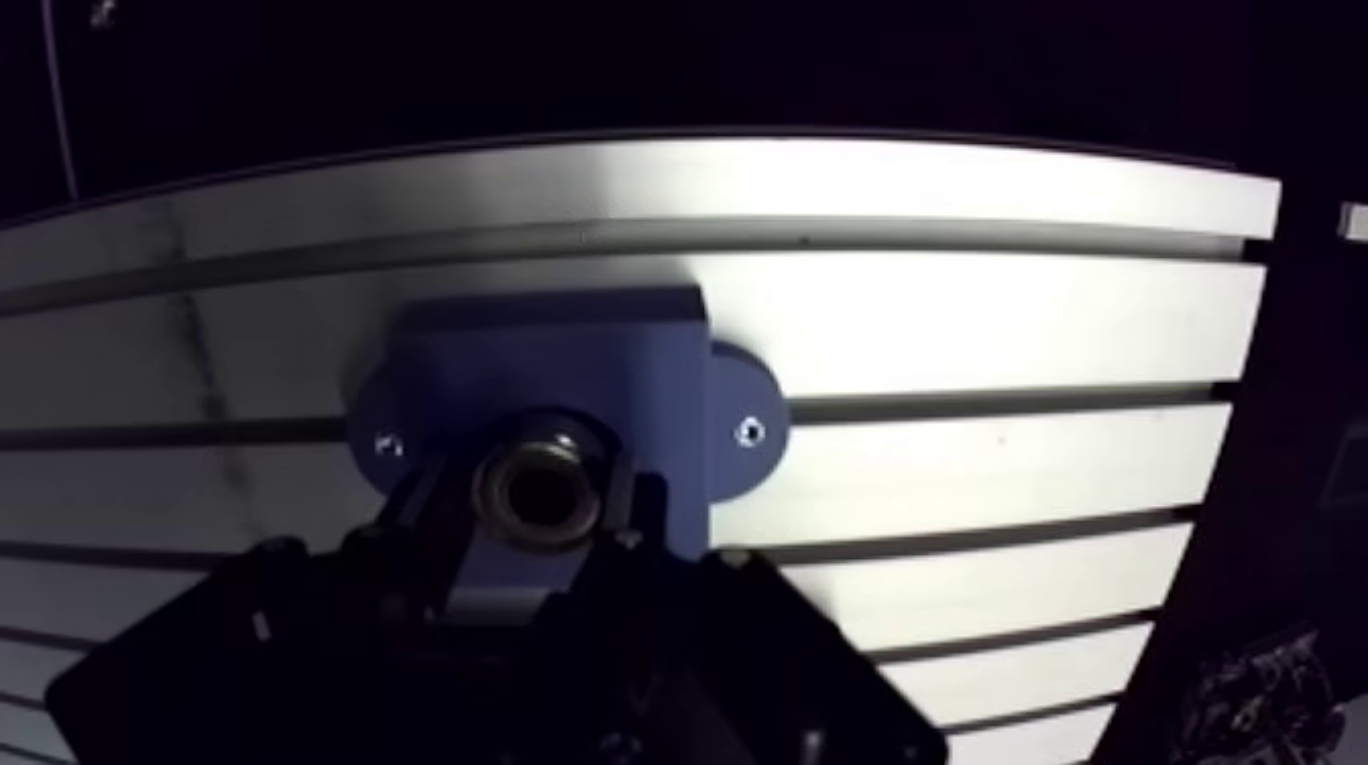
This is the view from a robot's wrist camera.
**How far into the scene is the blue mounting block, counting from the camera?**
about 20.1 cm

